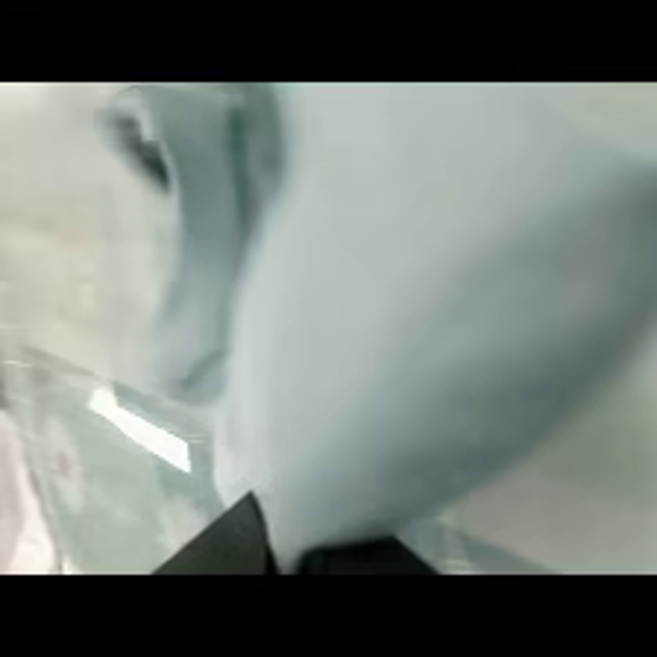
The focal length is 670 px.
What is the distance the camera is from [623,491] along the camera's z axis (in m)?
0.25

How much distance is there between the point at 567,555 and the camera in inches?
10.65

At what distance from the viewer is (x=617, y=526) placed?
251 mm

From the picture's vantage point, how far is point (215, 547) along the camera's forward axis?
0.15 metres

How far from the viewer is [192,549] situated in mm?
142
